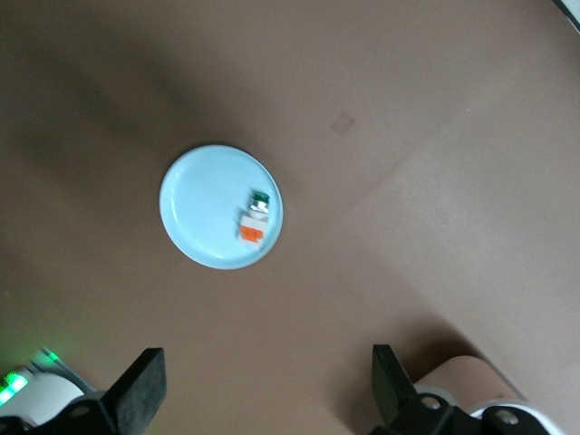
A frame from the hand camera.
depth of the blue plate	519 mm
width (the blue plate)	183 mm
